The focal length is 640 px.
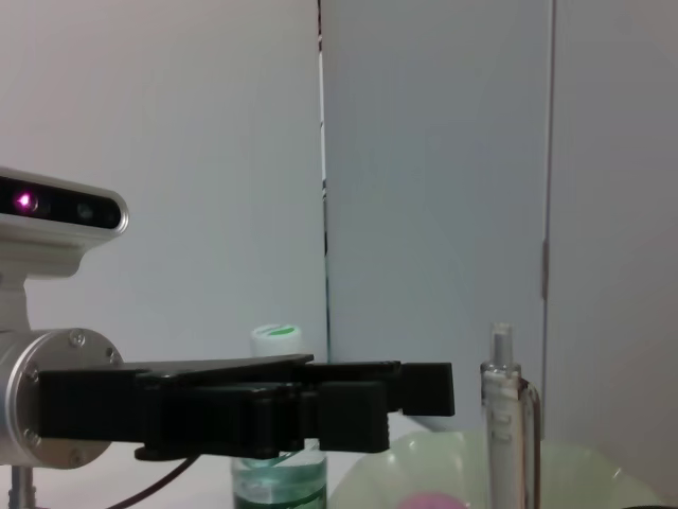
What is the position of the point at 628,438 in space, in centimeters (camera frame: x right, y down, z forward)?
(20.0, 12.9, 45.8)

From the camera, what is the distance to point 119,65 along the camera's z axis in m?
0.716

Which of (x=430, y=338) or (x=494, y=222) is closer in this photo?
(x=494, y=222)

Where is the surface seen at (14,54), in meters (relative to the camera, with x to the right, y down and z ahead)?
(-0.344, -0.209, 0.671)

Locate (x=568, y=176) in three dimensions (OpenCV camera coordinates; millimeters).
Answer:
(167, -60, 486)

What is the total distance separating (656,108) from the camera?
41.7 centimetres

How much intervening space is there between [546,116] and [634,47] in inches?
3.40

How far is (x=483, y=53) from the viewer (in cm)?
55.7

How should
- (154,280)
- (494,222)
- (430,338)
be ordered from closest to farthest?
(494,222) → (430,338) → (154,280)

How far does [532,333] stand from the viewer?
0.533 metres

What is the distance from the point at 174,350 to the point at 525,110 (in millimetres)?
503

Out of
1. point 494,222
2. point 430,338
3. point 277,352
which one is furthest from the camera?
point 430,338

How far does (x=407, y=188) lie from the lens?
678 millimetres

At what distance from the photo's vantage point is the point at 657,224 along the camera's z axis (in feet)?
1.389

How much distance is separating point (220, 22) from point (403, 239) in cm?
33.8

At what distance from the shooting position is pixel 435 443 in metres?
0.510

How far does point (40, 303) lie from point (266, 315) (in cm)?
26.4

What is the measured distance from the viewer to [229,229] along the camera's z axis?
2.621 ft

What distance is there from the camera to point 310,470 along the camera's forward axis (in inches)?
15.17

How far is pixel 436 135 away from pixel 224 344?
386mm

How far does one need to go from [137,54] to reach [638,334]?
1.925 ft

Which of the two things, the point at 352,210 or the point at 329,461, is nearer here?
the point at 329,461

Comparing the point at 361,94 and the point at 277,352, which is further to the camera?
the point at 361,94
